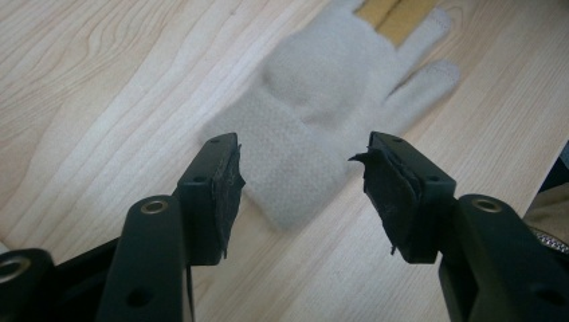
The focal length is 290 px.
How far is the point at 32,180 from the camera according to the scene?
0.157 meters

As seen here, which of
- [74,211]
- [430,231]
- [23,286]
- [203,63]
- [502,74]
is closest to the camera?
[23,286]

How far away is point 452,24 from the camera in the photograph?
218 mm

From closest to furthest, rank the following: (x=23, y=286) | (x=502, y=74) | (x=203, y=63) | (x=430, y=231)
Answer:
(x=23, y=286) → (x=430, y=231) → (x=203, y=63) → (x=502, y=74)

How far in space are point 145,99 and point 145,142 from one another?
2.8cm

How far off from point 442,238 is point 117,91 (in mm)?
184

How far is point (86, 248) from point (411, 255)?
0.157m

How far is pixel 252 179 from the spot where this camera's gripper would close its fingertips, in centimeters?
5.0

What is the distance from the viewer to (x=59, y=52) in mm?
177

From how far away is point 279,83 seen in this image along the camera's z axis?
0.522 feet

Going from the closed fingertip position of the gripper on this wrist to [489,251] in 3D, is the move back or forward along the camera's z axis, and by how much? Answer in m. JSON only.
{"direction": "back", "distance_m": 0.055}

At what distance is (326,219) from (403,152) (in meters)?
0.087

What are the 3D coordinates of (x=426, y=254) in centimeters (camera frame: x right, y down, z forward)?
(4.0, 2.6, 8.0)

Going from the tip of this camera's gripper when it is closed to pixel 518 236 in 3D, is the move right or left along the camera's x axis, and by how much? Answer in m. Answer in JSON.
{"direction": "right", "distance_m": 0.039}

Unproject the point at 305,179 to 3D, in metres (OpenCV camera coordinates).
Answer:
(0.012, 0.010, 0.159)

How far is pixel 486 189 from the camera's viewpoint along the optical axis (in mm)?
187

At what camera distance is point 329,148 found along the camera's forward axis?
0.548 ft

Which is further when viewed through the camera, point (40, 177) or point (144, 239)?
point (40, 177)

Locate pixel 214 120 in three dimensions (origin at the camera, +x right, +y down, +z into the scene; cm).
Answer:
(-3.9, -2.3, 16.4)

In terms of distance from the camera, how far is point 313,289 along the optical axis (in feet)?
0.521

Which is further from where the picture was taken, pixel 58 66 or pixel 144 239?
pixel 58 66

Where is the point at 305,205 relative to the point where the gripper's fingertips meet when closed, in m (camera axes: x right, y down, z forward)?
(0.001, 0.018, 0.045)

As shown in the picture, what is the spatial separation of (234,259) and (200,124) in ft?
0.267

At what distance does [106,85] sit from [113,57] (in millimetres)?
20

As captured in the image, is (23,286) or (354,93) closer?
(23,286)

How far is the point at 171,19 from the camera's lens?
0.192 metres

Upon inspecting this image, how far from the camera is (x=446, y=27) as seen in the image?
21.2 centimetres
